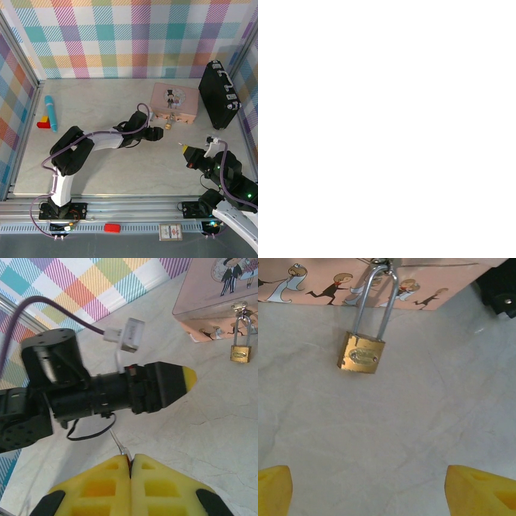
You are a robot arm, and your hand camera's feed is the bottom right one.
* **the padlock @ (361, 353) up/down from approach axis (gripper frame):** Up by 23 millimetres
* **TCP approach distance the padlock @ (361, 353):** 92 millimetres
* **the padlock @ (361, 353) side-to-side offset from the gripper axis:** Left by 4 millimetres
